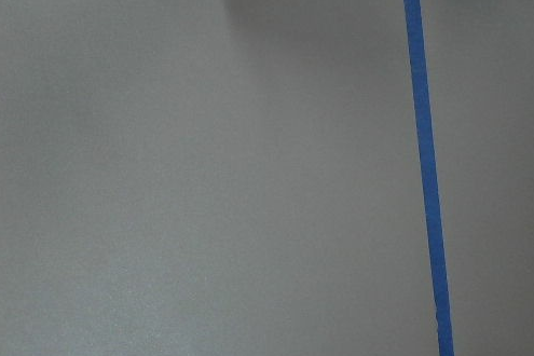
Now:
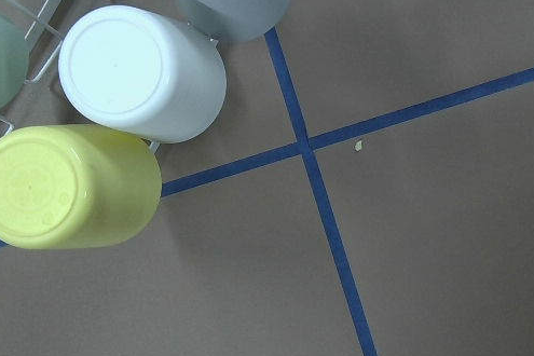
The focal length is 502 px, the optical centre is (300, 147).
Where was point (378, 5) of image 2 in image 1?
out of view
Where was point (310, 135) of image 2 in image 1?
out of view
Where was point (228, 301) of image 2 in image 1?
[278, 91]
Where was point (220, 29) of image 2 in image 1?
out of view
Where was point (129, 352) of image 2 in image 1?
[158, 129]
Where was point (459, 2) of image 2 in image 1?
out of view
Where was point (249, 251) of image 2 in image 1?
[313, 38]
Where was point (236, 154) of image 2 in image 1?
out of view
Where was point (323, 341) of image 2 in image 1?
[379, 154]
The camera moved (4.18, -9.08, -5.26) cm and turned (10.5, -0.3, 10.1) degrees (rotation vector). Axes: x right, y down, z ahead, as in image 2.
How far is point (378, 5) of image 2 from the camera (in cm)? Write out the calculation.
In image 1: out of view, so can't triangulate
Depth: about 39.1 cm
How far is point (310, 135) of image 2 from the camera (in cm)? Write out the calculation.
In image 1: out of view, so can't triangulate
Depth: about 38.8 cm
